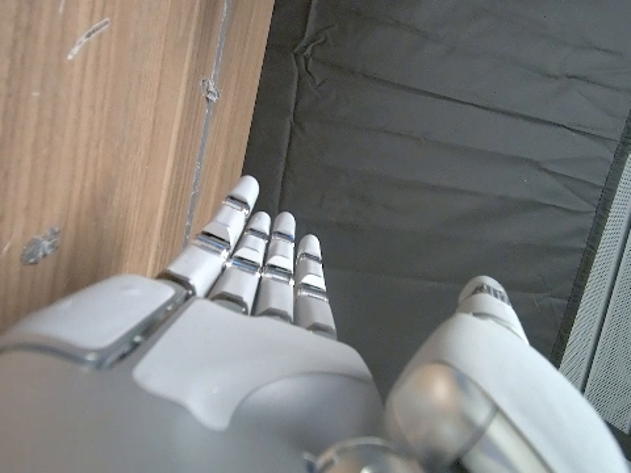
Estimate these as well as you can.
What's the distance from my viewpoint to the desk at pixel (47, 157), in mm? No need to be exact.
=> 143mm.
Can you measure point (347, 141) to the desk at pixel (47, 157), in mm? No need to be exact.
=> 552mm.
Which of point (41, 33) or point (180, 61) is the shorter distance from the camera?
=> Point (41, 33).
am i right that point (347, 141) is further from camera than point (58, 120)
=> Yes.
